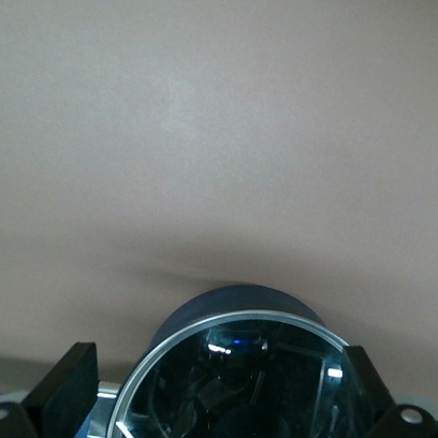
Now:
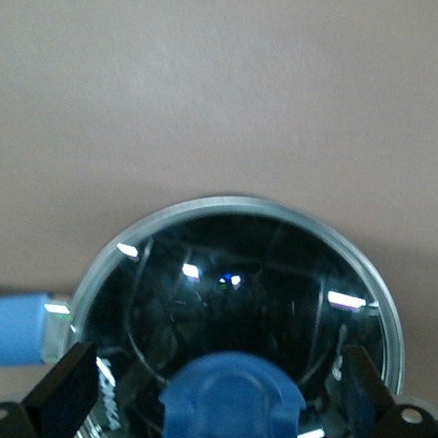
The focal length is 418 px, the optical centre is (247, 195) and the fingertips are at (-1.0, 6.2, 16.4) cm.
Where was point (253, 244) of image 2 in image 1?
[264, 328]
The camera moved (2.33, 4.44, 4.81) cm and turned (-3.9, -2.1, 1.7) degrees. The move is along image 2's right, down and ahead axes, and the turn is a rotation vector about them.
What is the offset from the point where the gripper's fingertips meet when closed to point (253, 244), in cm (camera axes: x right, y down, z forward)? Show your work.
In image 1: (264, 328)
Lens distortion: small
Without the rotation = (264, 328) rotated by (3.9, 2.1, -1.7) degrees = (282, 297)
Parallax in y = 297 - 244 = 53 px
Pixels from centre = 297 - 195 = 102 px
Depth = (focal length * move down - pixels from centre * move ahead) / parallax = (418 * 4.44 - 102 * 4.81) / 53 = (1855.92 - 490.62) / 53 = 1365.3 / 53 = 25.8 cm
Right of the camera = (x - centre x) * depth / focal length = (253 - 247) * 25.8 / 418 = 0.4 cm
Down from the camera = (y - centre y) * depth / focal length = (244 - 195) * 25.8 / 418 = 3.0 cm
From the fingertips = (right, down, depth) - fingertips = (0.4, 3.0, 25.8) - (-1.0, 6.2, 16.4) = (1.4, -3.2, 9.4) cm
Would the fingertips close on that exact spot? no
